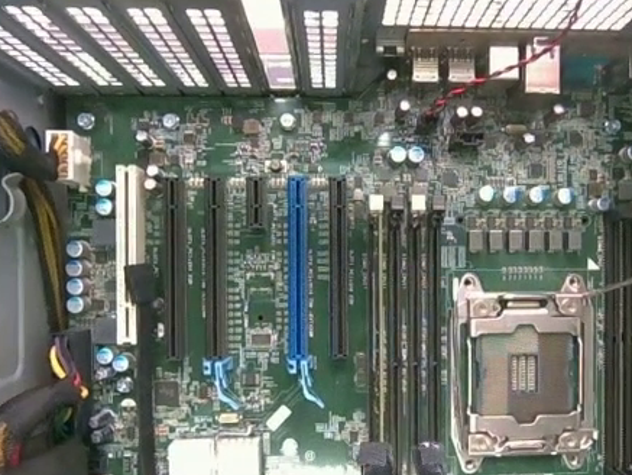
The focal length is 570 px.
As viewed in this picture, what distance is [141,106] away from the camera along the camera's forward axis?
0.980 ft

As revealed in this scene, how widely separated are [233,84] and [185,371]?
0.14 meters

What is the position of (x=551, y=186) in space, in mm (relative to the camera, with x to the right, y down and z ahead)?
(123, -27, 290)

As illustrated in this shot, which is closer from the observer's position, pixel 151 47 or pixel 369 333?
pixel 151 47

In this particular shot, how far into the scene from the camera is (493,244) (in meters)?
0.28

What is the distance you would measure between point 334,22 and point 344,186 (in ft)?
0.30

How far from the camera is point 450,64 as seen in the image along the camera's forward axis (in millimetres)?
280

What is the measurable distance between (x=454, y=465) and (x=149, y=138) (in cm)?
22.5

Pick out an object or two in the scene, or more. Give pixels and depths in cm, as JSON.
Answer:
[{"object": "socket", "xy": [524, 368], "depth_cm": 28.2}, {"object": "motherboard", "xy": [271, 280], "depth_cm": 29.1}]

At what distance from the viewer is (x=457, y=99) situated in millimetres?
293

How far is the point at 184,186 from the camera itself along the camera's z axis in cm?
29.5

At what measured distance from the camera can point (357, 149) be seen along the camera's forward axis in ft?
0.96

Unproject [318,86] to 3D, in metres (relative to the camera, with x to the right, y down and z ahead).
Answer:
(0.002, -0.073, 0.281)

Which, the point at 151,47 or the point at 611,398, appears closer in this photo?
the point at 151,47

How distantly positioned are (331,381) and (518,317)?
101 millimetres

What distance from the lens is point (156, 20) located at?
8.39 inches

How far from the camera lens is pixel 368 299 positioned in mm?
288

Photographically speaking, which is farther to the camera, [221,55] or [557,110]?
[557,110]
